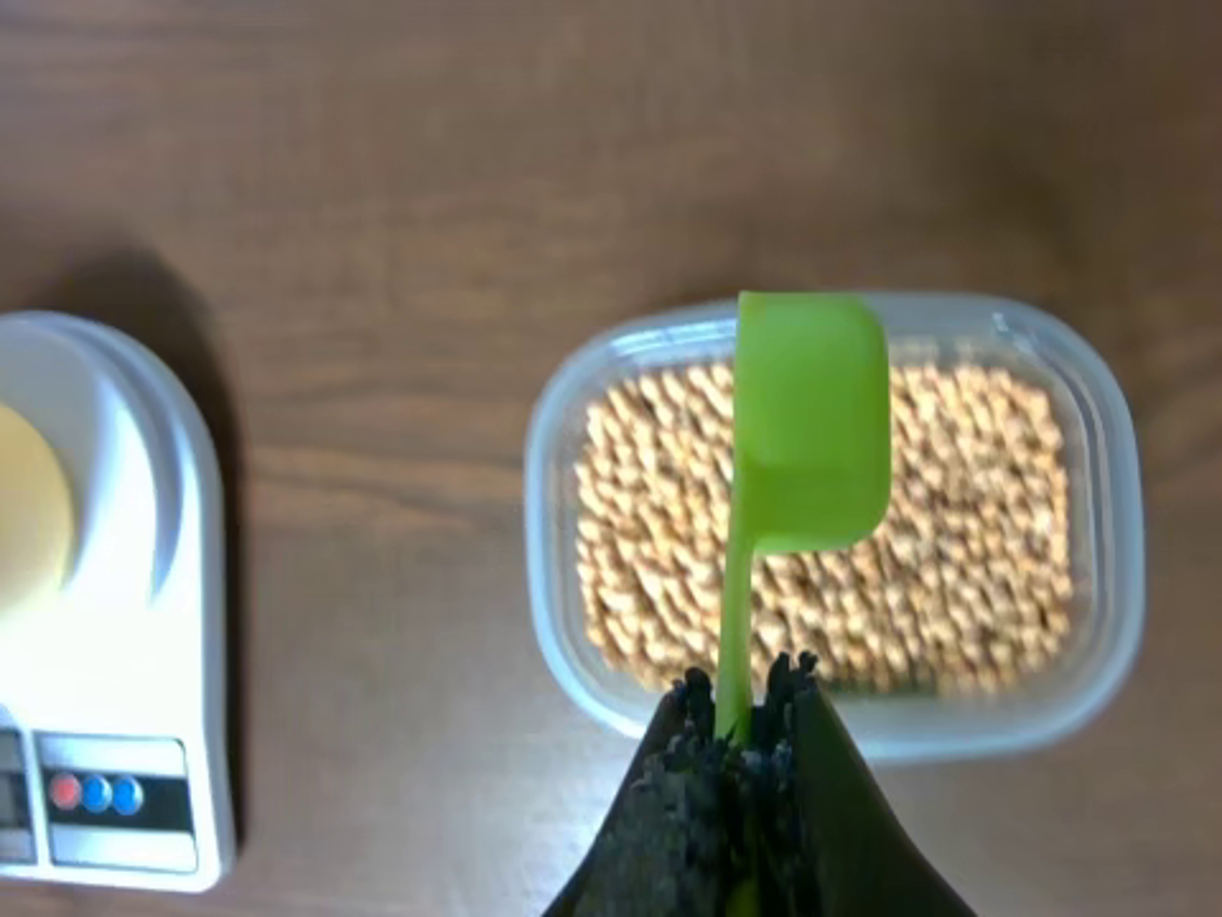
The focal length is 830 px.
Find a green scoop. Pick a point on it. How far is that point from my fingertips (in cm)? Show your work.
Where the fingertips would meet: at (716, 757), depth ≈ 9.5 cm
Green scoop: at (808, 419), depth ≈ 11.5 cm
Forward = object depth - fingertip depth = 11.5 - 9.5 = 2.0 cm
Right of the fingertips ≈ 1.3 cm
Down from the fingertips ≈ -4.0 cm
Straight-line distance = sqrt(forward^2 + right^2 + down^2) = sqrt(2.0^2 + 1.3^2 + (-4.0)^2) = 4.7 cm
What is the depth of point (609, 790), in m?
0.298
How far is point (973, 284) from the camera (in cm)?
28.0
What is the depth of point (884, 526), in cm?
24.1
